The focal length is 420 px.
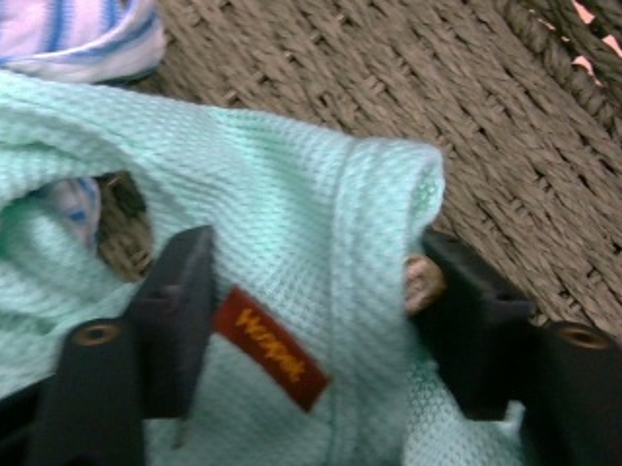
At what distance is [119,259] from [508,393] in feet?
0.274

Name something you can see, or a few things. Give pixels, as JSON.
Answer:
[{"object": "small red label", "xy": [271, 348]}, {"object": "mint green towel", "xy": [290, 195]}]

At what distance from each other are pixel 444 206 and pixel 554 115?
4.0 cm

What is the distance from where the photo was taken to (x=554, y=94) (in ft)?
0.405

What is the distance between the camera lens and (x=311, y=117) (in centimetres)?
12.0

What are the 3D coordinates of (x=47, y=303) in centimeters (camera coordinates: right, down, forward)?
(-5.6, 1.5, 8.5)

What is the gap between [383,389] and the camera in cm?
8.5

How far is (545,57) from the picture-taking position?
123 mm

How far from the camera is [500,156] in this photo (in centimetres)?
12.2

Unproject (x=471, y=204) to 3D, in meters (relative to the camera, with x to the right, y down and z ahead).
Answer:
(0.044, -0.008, 0.121)

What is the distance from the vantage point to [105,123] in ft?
0.264

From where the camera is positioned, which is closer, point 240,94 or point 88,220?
point 88,220

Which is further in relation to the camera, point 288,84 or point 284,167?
point 288,84

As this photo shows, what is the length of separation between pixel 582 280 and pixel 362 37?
91 mm

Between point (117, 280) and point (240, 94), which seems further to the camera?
point (240, 94)

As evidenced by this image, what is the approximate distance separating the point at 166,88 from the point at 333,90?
0.048 meters

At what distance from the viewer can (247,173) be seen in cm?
9.3

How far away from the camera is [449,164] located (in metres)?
0.121
